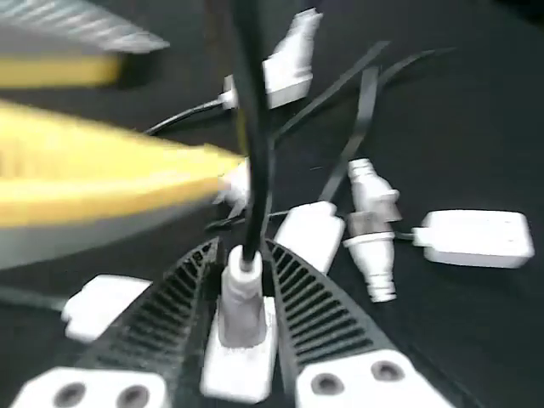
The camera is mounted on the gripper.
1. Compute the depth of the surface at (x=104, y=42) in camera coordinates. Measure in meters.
0.112 m
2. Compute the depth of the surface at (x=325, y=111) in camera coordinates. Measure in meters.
0.286 m
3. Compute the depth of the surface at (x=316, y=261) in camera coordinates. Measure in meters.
0.212 m
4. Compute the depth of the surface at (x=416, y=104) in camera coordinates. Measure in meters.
0.292 m
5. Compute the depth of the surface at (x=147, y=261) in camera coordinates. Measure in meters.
0.220 m
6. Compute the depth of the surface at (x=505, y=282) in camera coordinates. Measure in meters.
0.235 m
